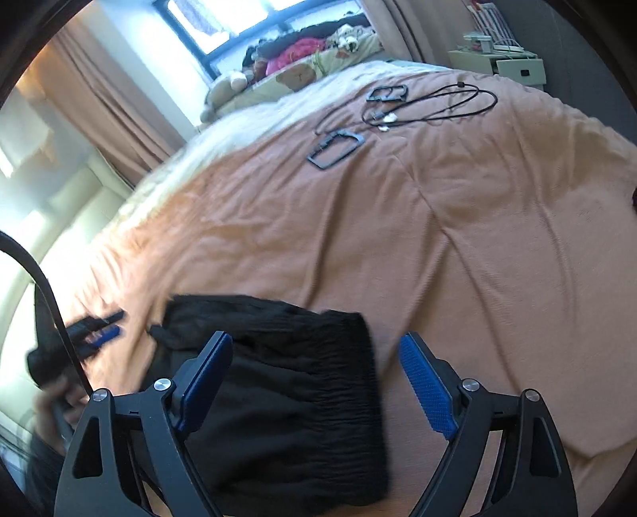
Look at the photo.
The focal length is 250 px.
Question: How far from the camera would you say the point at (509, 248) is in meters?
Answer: around 0.142 meters

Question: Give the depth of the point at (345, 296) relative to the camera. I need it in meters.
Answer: around 0.193 meters

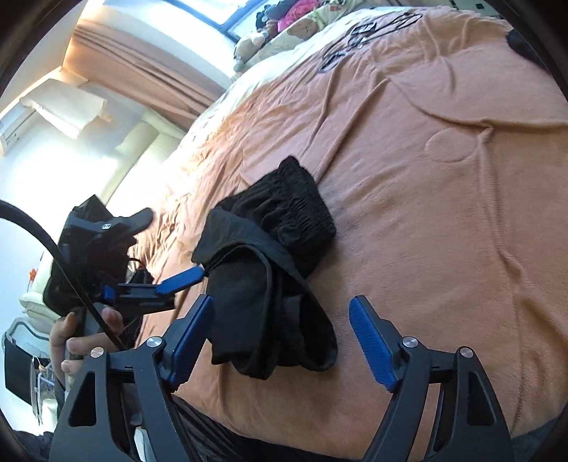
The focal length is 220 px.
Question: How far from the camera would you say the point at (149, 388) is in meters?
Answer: around 0.049 meters

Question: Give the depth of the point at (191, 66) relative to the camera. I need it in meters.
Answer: around 1.133 meters

